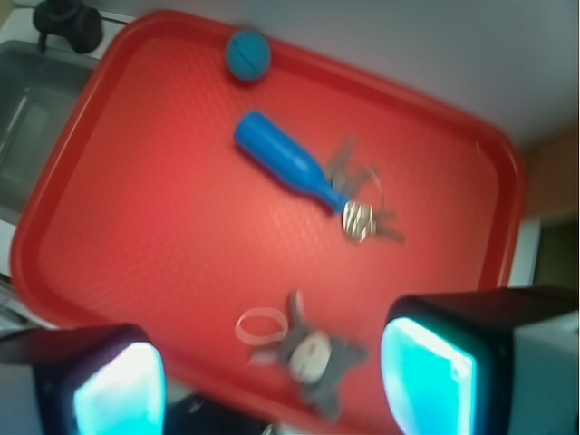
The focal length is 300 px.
Seen from the camera, the keys near [362, 212] lies at a depth of 29 cm.
Pixel [38, 198] has a depth from the camera of 27 cm.
In camera coordinates, the blue bottle near [285, 163] has a depth of 28 cm.
The estimated depth of pixel [292, 223] from the camera is 29 cm.
